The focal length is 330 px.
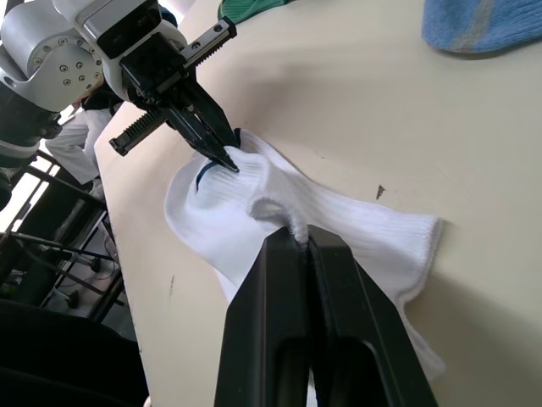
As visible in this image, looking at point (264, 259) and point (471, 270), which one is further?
point (471, 270)

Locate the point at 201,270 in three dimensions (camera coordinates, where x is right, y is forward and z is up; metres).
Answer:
(-0.045, 0.215, -0.044)

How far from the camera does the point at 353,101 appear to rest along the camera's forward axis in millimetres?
205

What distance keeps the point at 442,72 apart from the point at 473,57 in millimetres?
15

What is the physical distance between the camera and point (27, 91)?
25.2cm

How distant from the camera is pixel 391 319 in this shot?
6.3 centimetres

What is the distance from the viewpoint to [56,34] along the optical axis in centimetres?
23.4

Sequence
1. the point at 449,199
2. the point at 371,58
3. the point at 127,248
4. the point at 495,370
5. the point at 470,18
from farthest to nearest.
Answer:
the point at 127,248 > the point at 371,58 > the point at 470,18 > the point at 449,199 > the point at 495,370

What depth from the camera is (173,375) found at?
0.185 metres

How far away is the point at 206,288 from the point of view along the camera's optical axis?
0.667ft

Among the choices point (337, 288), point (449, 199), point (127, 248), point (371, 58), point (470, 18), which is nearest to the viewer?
point (337, 288)

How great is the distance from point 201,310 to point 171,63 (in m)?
0.162

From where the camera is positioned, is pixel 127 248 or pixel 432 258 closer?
pixel 432 258

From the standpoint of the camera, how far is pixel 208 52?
0.231 m

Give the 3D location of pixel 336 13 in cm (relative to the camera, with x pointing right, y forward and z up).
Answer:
(5.6, 27.6, 16.0)

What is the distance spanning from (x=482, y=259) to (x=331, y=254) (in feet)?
0.249

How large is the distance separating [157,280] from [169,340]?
5.4 centimetres

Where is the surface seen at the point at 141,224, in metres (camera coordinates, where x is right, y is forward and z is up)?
(-0.121, 0.310, -0.020)

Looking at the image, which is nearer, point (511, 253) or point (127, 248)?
point (511, 253)

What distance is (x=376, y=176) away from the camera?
16.3 cm

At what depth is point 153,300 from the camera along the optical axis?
0.769 feet

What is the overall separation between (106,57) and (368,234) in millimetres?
194

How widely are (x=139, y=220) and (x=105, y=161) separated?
234 millimetres
